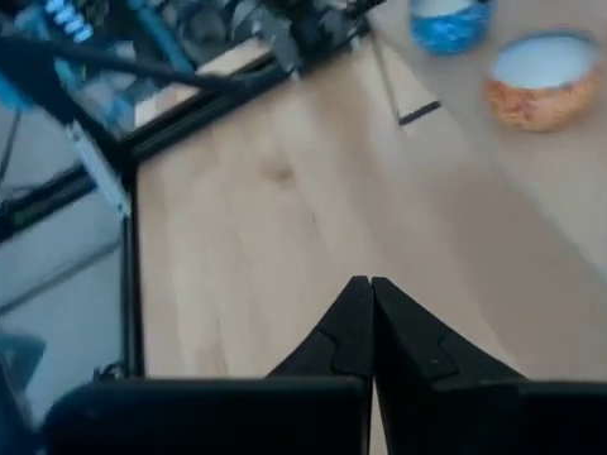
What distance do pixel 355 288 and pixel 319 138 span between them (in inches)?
18.29

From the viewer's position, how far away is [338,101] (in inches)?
22.38

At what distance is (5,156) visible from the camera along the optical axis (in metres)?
3.06

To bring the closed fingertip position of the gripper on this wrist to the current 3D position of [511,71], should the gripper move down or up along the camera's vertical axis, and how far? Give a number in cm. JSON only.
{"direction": "up", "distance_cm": 10.8}

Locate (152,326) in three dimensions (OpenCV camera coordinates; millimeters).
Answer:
(-171, 113, 482)

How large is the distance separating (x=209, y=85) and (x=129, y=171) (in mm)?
191

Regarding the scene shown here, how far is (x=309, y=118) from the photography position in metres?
0.57

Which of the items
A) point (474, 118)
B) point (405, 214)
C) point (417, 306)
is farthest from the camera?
point (405, 214)

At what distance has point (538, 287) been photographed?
0.33m

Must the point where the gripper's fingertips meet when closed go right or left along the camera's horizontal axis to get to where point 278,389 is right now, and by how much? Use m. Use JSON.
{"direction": "left", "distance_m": 0.021}

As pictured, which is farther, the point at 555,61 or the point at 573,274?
the point at 573,274

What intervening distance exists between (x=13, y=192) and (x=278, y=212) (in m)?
0.52

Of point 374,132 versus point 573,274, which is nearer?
point 573,274

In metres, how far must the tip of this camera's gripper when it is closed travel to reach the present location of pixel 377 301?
0.02

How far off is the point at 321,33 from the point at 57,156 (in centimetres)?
265.5

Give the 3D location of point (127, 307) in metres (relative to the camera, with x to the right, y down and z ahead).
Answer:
(-0.211, 0.097, 0.512)

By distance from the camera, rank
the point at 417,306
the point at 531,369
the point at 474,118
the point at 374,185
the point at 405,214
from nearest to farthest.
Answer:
the point at 417,306, the point at 474,118, the point at 531,369, the point at 405,214, the point at 374,185

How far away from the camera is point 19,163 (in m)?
2.91

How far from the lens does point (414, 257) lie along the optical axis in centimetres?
38.9

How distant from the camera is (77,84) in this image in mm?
607

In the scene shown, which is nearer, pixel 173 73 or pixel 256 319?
pixel 256 319

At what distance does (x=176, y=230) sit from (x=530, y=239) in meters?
0.42

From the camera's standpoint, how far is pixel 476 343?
32.4 cm

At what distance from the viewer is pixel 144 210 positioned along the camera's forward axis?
24.13 inches

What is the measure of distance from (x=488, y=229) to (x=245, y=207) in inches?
11.44

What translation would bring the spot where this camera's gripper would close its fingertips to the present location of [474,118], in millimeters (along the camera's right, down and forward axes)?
(94, -90, 154)

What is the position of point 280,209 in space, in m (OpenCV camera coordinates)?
(-0.027, -0.022, 0.500)
